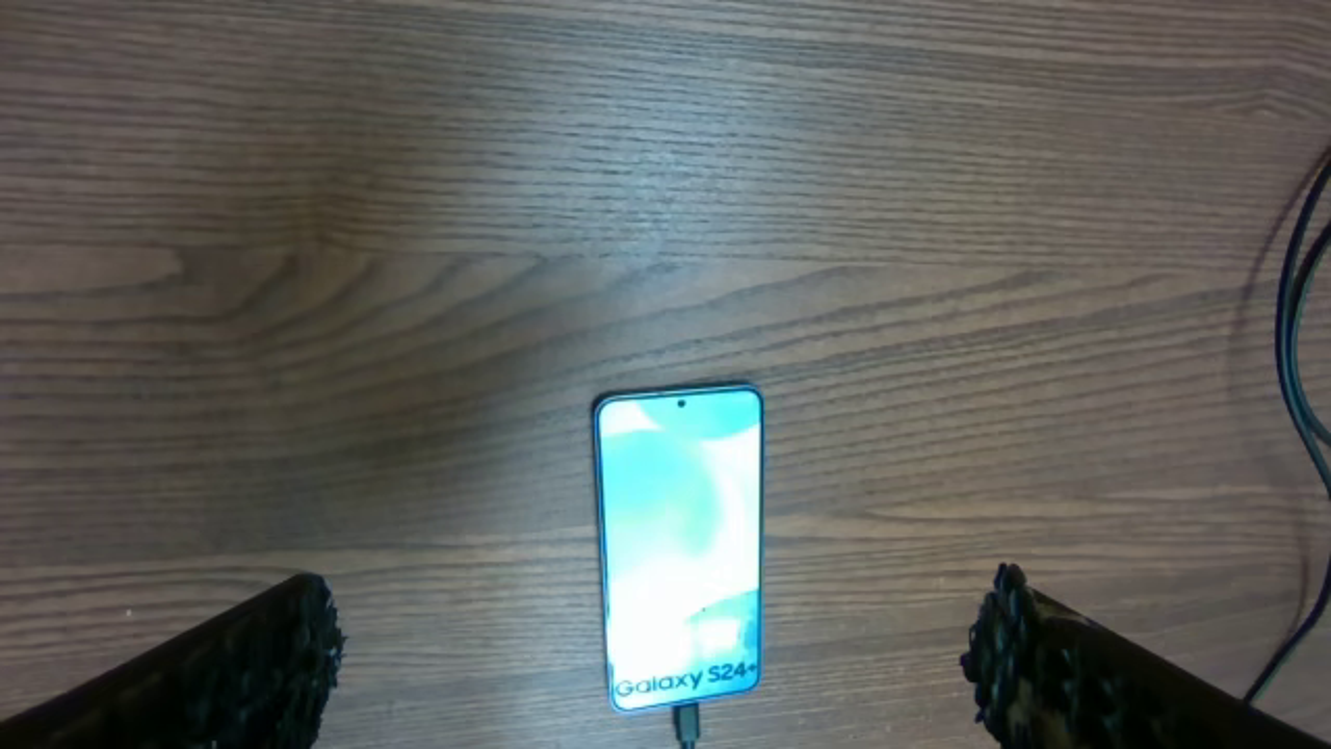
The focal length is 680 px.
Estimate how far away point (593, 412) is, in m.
0.29
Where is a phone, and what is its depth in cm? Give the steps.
Pixel: (676, 440)
Opposite edges: (602, 552), (762, 543)
Apparent size = sqrt((762 - 602)^2 + (552 - 543)^2) = 160 px
Physical size ≈ 7.4 cm
Depth = focal length * physical size / apparent size = 680 * 7.4 / 160 = 31.4 cm
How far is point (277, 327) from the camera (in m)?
0.26
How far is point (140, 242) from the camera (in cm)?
24.1
